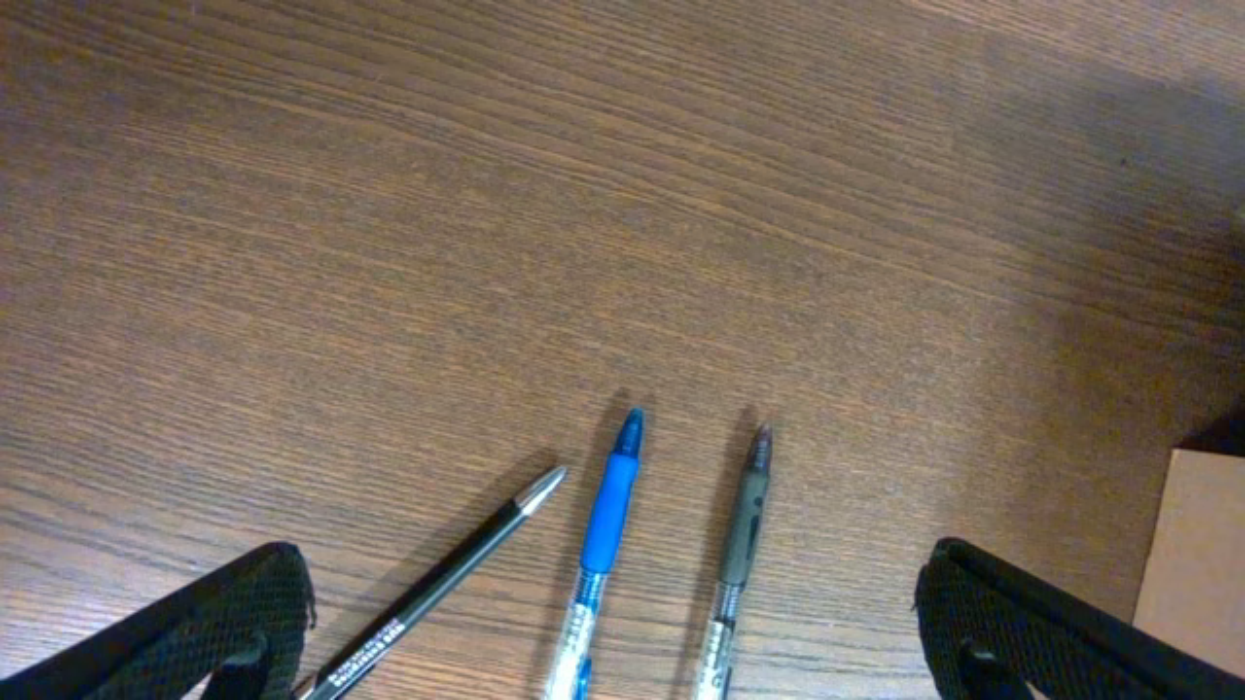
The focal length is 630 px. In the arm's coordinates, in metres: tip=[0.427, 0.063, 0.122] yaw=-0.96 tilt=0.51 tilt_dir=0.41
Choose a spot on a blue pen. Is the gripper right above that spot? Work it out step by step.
Blue pen: pixel (572, 662)
Where the gripper would land: (578, 461)
Error right in the picture ≈ -0.001 m
Error up in the picture ≈ -0.069 m
Picture right, in the arm's axes = (cos(yaw), sin(yaw)) = (cos(-0.96), sin(-0.96)) = (0.574, -0.819)
Picture up, in the arm's axes = (-sin(yaw), cos(yaw)) = (0.819, 0.574)
Move = error right × picture right + error up × picture up = -0.001 × (0.574, -0.819) + (-0.069) × (0.819, 0.574) = (-0.057, -0.039) m
New position = tip + move = (0.427, 0.063) + (-0.057, -0.039) = (0.370, 0.024) m
Length of the move = √((-0.057)² + (-0.039)²) = 0.069 m
Lined up (within 0.02 m)? 0.069 ≥ 0.02, so no
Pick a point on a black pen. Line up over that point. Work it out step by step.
Black pen: pixel (343, 671)
Where the gripper would land: (578, 461)
Error right in the picture ≈ -0.077 m
Error up in the picture ≈ -0.068 m
Picture right, in the arm's axes = (cos(yaw), sin(yaw)) = (cos(-0.96), sin(-0.96)) = (0.574, -0.819)
Picture up, in the arm's axes = (-sin(yaw), cos(yaw)) = (0.819, 0.574)
Move = error right × picture right + error up × picture up = -0.077 × (0.574, -0.819) + (-0.068) × (0.819, 0.574) = (-0.100, 0.024) m
New position = tip + move = (0.427, 0.063) + (-0.100, 0.024) = (0.327, 0.087) m
Length of the move = √((-0.100)² + 0.024²) = 0.103 m
Already lined up (within 0.02 m)? 0.103 ≥ 0.02, so no
